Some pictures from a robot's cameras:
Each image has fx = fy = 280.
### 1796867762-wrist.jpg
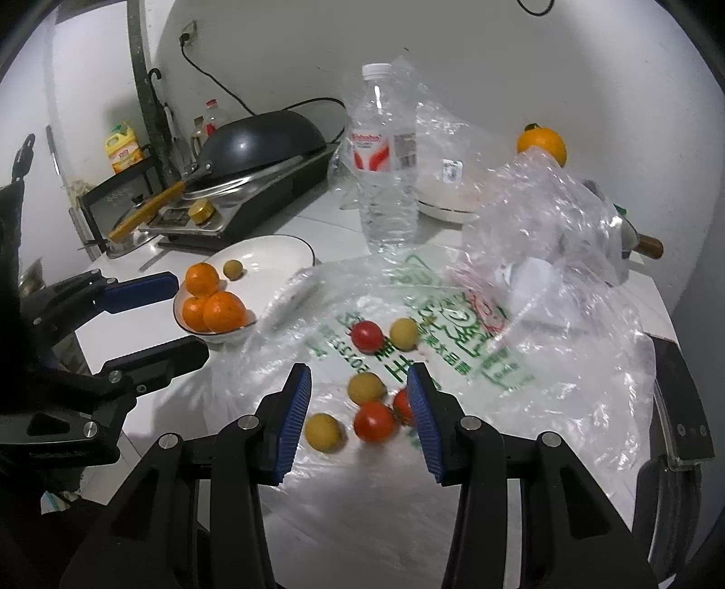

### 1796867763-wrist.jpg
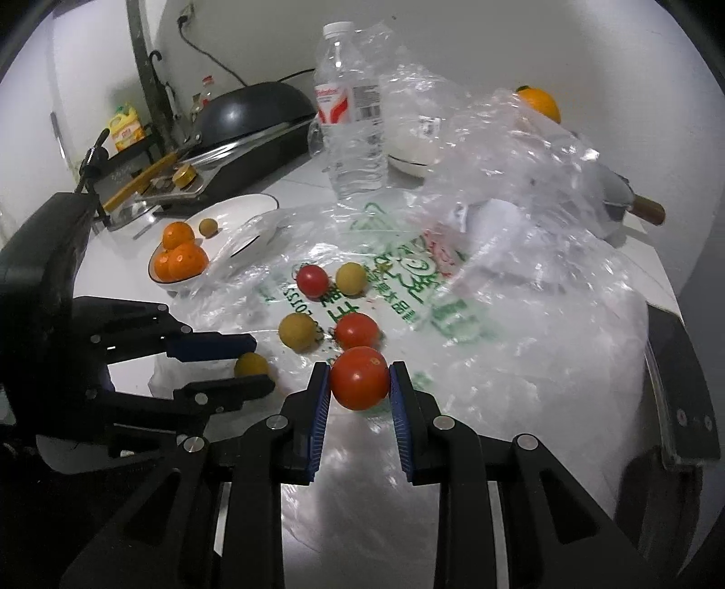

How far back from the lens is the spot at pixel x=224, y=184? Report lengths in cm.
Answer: 37.7 cm
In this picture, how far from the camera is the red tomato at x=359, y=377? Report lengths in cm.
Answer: 10.8 cm
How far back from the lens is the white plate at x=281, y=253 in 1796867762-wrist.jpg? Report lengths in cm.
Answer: 34.2 cm
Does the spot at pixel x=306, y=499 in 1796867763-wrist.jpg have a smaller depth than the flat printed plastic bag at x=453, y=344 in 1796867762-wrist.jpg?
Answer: yes
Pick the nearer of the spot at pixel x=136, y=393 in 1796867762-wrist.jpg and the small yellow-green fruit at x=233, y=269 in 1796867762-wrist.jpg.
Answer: the spot at pixel x=136, y=393 in 1796867762-wrist.jpg
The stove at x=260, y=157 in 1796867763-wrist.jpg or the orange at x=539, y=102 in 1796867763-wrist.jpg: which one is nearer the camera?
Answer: the orange
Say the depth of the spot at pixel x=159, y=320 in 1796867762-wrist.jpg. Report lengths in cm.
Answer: 30.2 cm
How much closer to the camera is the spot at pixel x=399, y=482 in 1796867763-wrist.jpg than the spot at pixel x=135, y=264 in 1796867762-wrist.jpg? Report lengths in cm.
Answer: 34.7 cm
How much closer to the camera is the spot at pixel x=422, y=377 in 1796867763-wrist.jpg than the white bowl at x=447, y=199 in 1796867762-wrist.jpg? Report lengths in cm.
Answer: 18.6 cm
